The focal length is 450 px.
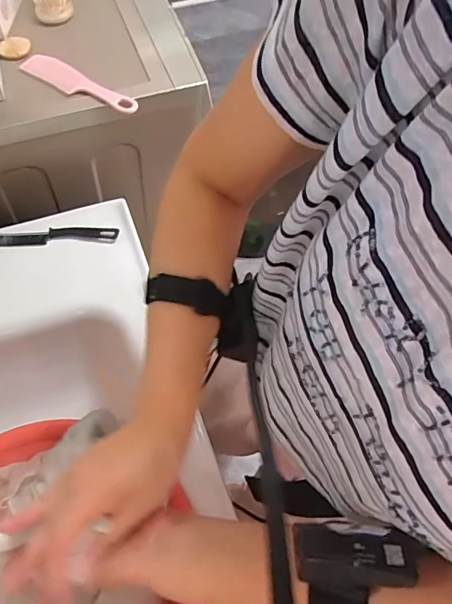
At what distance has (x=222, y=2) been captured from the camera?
6.740ft

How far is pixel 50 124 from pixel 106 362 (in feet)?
1.182

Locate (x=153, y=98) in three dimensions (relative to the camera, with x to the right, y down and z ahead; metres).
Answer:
(-0.121, -0.307, 0.684)

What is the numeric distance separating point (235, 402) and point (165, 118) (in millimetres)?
460

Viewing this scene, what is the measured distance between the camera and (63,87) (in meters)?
0.659

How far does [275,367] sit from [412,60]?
211mm

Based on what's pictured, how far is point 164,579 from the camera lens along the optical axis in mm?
303

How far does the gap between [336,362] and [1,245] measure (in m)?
0.581

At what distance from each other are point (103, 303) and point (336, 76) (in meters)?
0.489

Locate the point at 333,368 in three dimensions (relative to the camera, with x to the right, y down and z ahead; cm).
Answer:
(5.7, 3.9, 27.6)

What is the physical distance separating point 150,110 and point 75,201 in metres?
0.216

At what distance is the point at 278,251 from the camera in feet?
1.073

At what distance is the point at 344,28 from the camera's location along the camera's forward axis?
0.771ft

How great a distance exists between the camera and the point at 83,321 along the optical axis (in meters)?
0.641

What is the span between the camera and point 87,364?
639mm

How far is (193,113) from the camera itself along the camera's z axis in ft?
2.438

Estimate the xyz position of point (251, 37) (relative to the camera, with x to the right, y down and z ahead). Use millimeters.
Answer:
(79, -1271, 2257)

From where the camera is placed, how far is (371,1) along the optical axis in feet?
0.711
